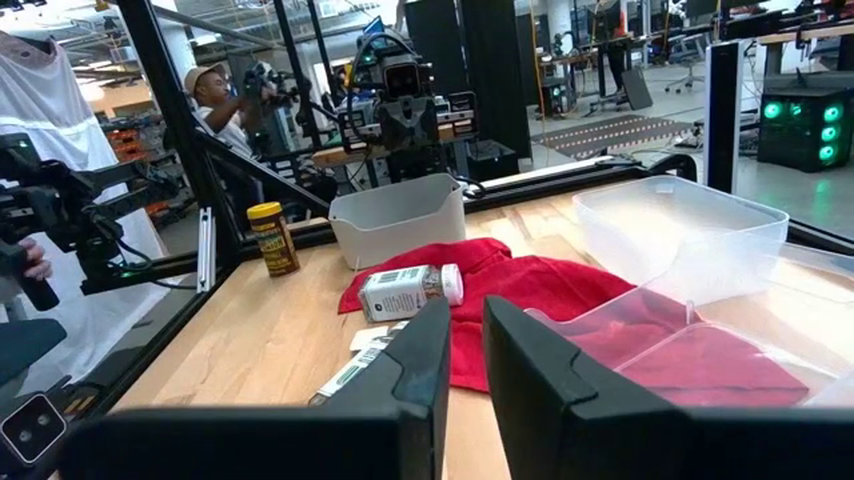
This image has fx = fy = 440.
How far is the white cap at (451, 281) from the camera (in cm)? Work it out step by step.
Real size ≈ 4.2 cm
Edge pixels: (451, 264), (451, 304)
Apparent size = 304 - 264 = 40 px
Distance = focal length × real size / apparent size = 440 × 4.2 / 40 = 46.2 cm
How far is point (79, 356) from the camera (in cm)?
217.4
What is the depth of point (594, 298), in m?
0.377
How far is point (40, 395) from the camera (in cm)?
36.8
